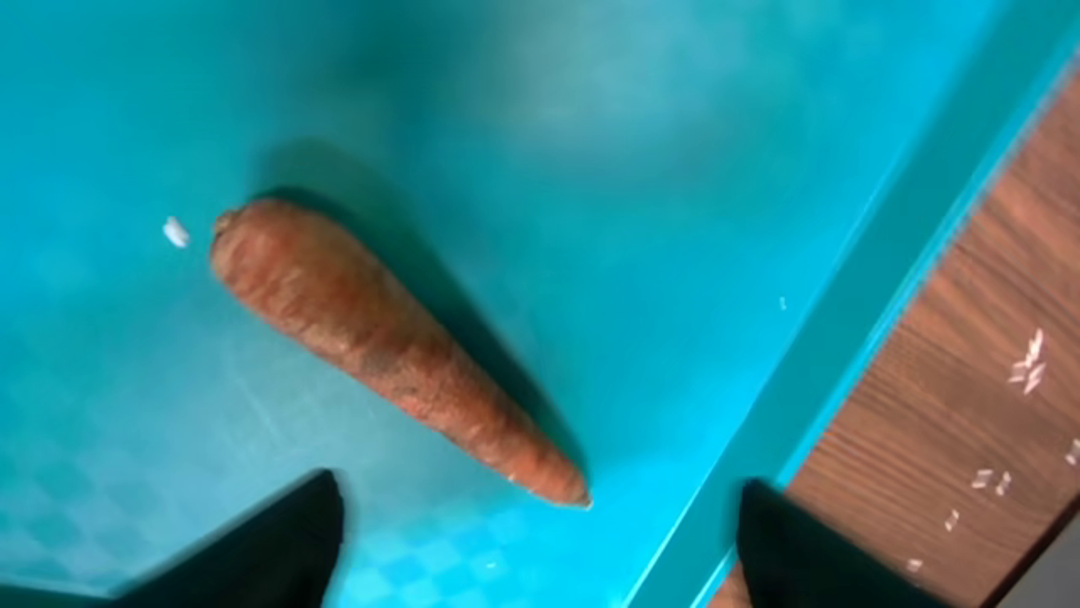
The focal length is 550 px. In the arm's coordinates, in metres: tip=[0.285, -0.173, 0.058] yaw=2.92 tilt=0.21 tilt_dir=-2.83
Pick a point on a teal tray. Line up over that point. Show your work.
Teal tray: pixel (658, 184)
Spot straight below the gripper: (499, 348)
Offset right in the image ~ 0.043 m
Offset up in the image ~ 0.046 m
Image right, in the arm's axes = (cos(yaw), sin(yaw)) = (cos(2.92), sin(2.92)) = (-0.976, 0.220)
Image up, in the arm's axes = (-sin(yaw), cos(yaw)) = (-0.220, -0.976)
Move = offset right * image right + offset up * image up = 0.043 * (-0.976, 0.220) + 0.046 * (-0.220, -0.976) = (-0.052, -0.035) m
New position = tip + move = (0.285, -0.173) + (-0.052, -0.035) = (0.233, -0.208) m
Length of the move = sqrt((-0.052)**2 + (-0.035)**2) = 0.063 m
Lined up already (within 0.02 m)? 0.063 >= 0.02, so no
